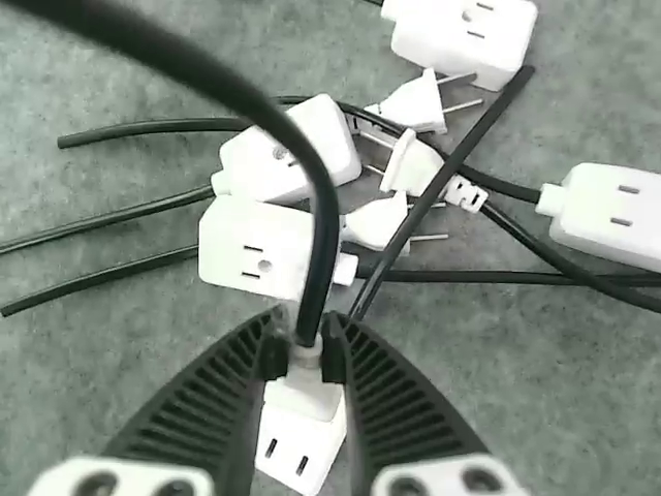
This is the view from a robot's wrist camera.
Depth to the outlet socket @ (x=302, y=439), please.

15.9 centimeters

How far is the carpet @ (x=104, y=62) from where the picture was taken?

21.6 centimeters

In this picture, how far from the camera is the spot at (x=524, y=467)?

16.9 centimeters

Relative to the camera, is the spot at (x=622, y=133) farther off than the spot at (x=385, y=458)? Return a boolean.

true

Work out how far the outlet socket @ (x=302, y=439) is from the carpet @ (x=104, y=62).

18.6 centimeters

